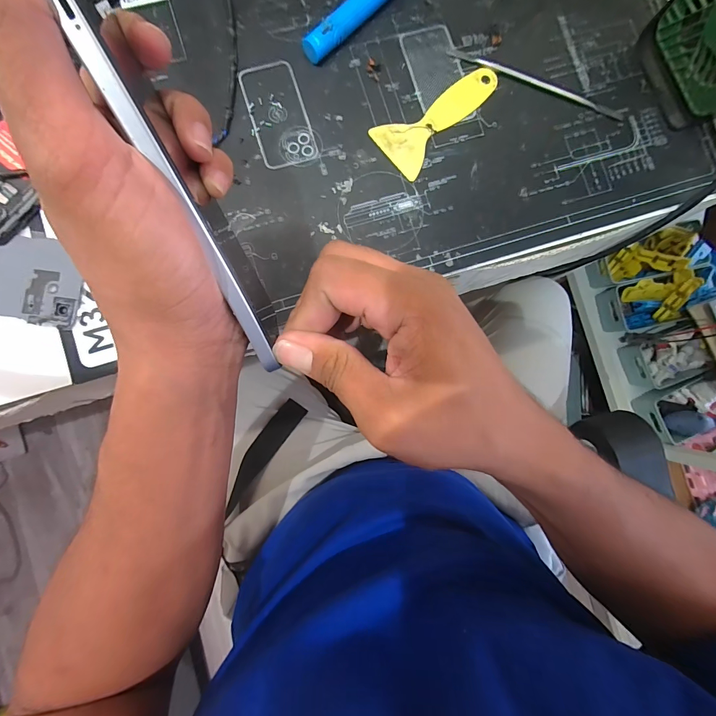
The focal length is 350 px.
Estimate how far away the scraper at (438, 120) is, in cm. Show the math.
Edge pixels: (388, 158), (490, 69)
True size ≈ 11.8 cm
Size in pixels = sqrt((490 - 388)^2 + (158 - 69)^2) = 135 px
Distance = focal length * true size / size in pixels = 350 * 11.8 / 135 = 30.6 cm
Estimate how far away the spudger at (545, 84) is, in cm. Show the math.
Edge pixels: (450, 50), (623, 117)
True size ≈ 16.6 cm
Size in pixels = sqrt((623 - 450)^2 + (117 - 50)^2) = 186 px
Distance = focal length * true size / size in pixels = 350 * 16.6 / 186 = 31.2 cm
